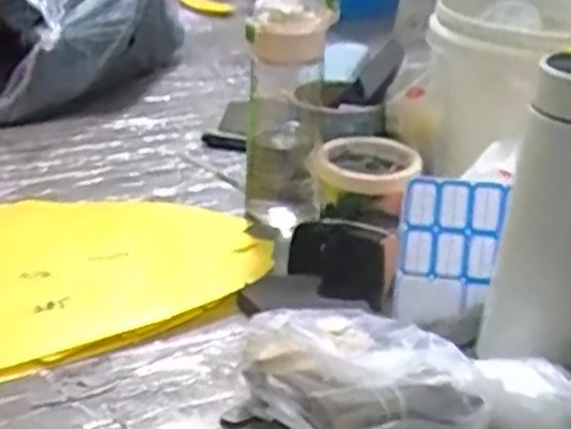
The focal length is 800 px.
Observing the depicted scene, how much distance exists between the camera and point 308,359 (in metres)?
0.529

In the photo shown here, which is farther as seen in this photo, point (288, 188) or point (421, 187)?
point (288, 188)

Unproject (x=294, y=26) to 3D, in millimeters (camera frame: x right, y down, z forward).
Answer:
(8, -168, 713)

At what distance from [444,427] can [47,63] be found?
66.5 cm

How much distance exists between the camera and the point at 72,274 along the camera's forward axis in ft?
2.191

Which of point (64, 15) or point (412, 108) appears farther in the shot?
point (64, 15)

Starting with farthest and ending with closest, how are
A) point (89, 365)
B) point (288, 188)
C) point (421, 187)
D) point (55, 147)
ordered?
point (55, 147) → point (288, 188) → point (421, 187) → point (89, 365)

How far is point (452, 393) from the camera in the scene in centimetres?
51.0

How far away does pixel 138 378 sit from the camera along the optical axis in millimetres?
572

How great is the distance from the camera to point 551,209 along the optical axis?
20.54 inches

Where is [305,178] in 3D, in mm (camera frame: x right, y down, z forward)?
(19, -36, 796)

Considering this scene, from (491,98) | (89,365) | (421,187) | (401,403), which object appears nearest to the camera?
(401,403)

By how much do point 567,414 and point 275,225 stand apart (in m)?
0.339

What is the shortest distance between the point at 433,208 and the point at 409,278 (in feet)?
0.192

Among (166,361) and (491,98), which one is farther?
(491,98)

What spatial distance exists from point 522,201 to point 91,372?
32.1 centimetres

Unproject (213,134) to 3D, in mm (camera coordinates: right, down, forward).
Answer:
(-86, -96, 947)

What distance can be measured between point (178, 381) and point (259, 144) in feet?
0.876

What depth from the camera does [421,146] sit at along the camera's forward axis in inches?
29.96

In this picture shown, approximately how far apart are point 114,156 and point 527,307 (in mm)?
522

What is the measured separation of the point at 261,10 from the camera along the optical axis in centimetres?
70.3

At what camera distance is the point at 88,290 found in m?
0.658

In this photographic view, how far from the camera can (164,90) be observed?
43.79 inches
